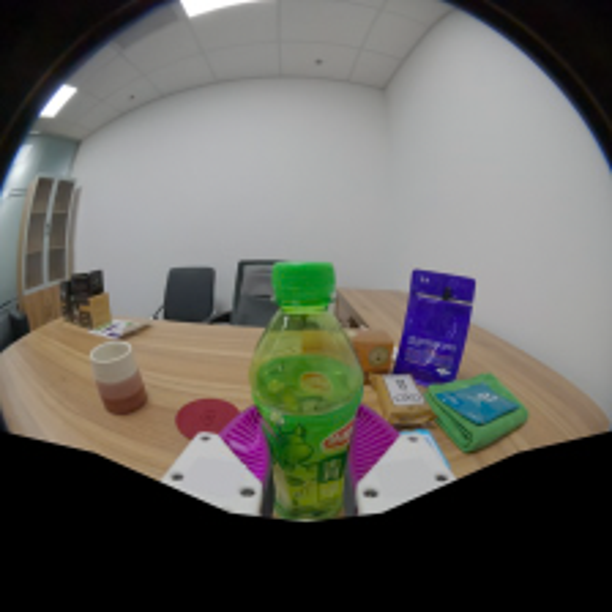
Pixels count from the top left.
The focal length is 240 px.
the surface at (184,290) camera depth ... 4.7 feet
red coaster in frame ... true
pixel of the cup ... (118,375)
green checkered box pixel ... not in frame
